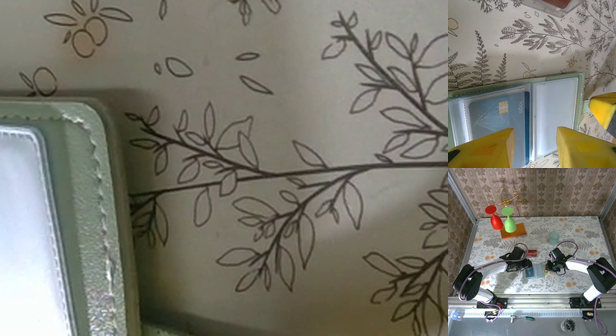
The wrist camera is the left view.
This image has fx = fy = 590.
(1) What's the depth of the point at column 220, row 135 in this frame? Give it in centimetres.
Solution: I'd say 9.6 cm.
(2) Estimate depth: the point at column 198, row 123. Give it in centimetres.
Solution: About 9.7 cm from the camera.
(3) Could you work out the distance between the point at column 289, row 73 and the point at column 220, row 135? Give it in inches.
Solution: About 0.6 in.
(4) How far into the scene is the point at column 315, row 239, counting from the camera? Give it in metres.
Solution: 0.092 m or so.
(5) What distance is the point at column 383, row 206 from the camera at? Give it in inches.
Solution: It's roughly 3.3 in from the lens.
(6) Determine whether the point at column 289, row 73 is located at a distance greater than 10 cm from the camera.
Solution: No
